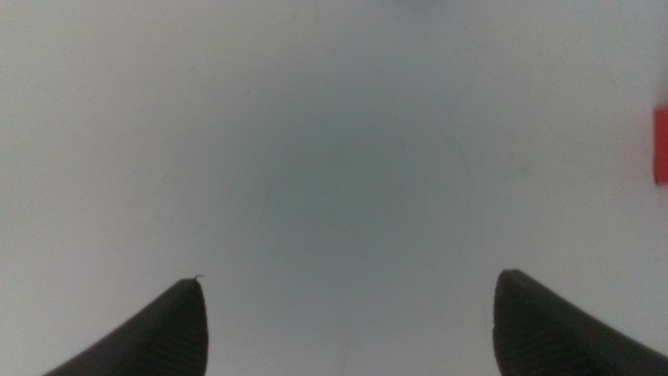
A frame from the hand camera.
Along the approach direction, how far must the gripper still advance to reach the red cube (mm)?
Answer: About 212 mm
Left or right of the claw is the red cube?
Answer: Right
